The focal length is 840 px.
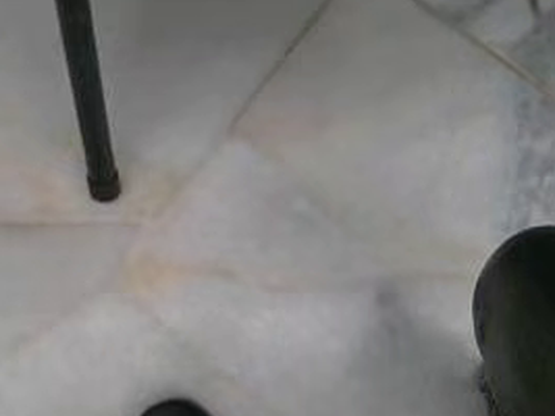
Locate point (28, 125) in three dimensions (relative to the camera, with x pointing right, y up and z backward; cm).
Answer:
(-18.6, 6.2, -60.7)

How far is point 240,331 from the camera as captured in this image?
597 millimetres

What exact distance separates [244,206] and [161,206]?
0.199 ft

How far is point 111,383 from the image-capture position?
582 millimetres

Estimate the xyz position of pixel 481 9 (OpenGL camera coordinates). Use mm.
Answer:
(148, 146, -653)

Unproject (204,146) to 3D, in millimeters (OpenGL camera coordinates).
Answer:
(-55, 45, -616)

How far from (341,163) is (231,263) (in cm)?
10.9

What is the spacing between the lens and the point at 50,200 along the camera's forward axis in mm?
599

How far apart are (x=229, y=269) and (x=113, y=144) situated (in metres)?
0.13

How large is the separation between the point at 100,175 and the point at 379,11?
0.24 metres

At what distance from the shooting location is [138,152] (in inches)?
24.02

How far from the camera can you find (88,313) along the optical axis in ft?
1.93

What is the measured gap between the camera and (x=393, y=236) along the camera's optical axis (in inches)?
24.42

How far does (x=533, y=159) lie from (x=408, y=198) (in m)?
0.10

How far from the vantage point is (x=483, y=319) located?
0.351 feet

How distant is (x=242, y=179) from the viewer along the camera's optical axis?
0.61 m

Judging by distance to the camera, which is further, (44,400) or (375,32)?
(375,32)

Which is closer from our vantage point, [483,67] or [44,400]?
[44,400]

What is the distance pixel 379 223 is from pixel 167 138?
0.17m

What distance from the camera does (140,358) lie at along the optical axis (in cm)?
58.7
